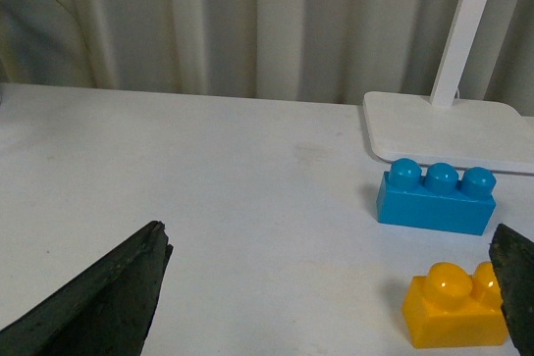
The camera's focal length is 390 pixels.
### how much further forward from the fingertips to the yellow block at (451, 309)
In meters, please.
0.09 meters

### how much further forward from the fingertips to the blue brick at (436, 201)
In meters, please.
0.20 meters

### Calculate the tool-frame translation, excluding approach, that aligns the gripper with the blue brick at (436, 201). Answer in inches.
5 inches right and 5 inches down

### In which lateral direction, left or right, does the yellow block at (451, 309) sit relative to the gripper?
Right

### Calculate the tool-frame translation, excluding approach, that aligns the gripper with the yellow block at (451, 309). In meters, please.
0.09 meters right and 0.13 meters down

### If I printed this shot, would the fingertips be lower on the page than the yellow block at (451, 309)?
No

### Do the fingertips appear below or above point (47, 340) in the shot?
Above

